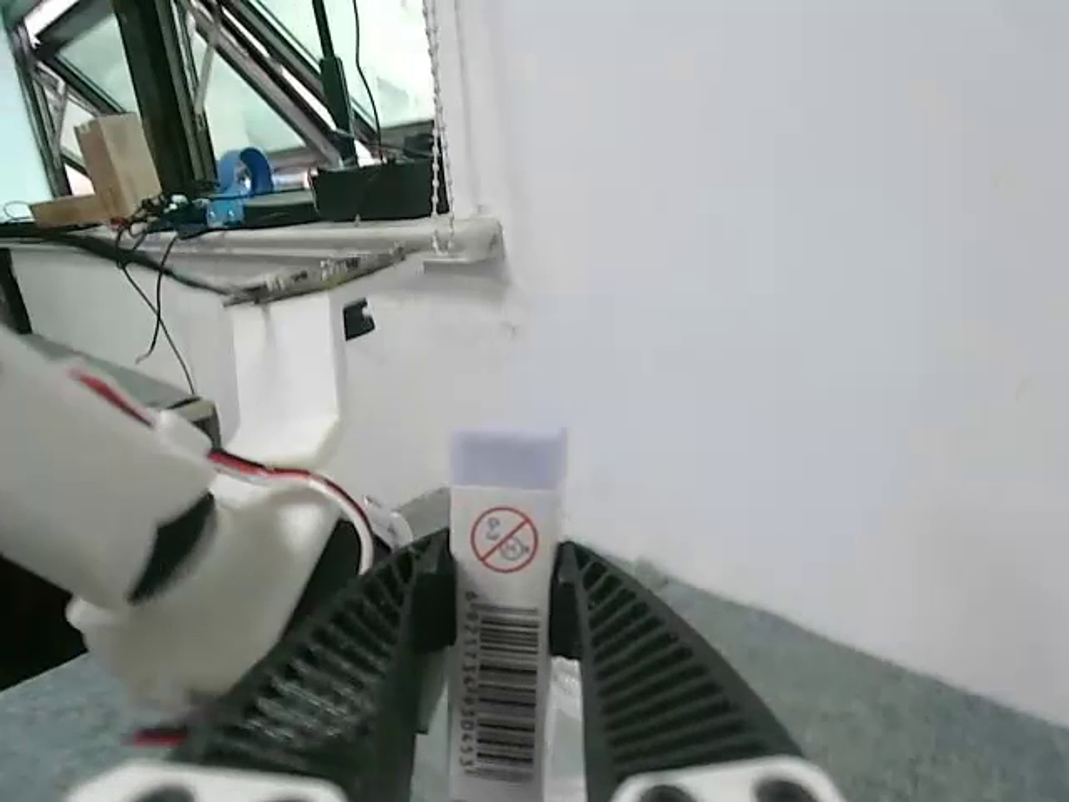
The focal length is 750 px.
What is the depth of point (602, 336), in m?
0.555
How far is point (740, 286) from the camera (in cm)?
46.7
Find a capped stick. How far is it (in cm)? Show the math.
Pixel: (503, 642)
Opposite edges: (457, 614), (548, 620)
Apparent size = √((548 − 457)² + (620 − 614)²) = 91 px
Real size ≈ 1.5 cm
Depth = focal length × real size ÷ apparent size = 750 × 1.5 ÷ 91 = 12.4 cm
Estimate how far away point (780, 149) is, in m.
0.427
